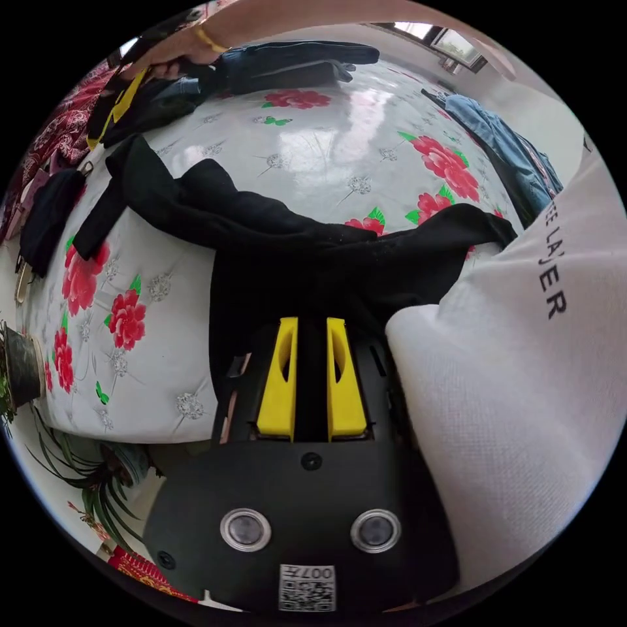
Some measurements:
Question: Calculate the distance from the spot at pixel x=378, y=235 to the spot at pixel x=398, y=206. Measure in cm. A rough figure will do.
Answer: Around 7 centimeters, point to point.

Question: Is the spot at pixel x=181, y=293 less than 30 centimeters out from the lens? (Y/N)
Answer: Y

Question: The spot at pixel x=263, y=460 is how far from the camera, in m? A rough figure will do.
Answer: Roughly 0.04 meters.

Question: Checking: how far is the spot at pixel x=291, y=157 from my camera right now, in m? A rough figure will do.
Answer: 0.20 meters or so.

